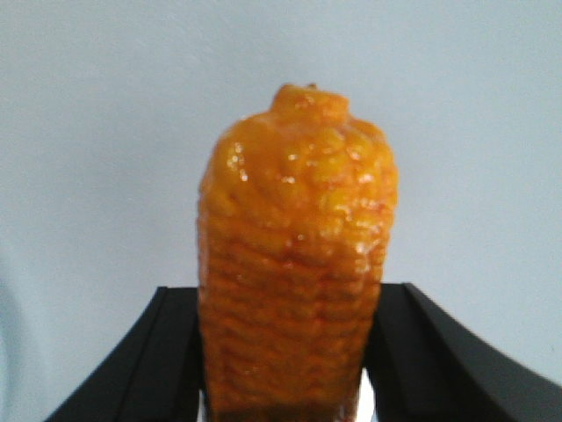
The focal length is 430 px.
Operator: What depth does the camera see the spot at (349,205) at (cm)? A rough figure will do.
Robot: 8 cm
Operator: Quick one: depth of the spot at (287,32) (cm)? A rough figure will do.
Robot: 20 cm
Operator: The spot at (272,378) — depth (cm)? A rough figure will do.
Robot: 9 cm
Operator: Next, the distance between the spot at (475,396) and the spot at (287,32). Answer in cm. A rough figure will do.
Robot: 17 cm
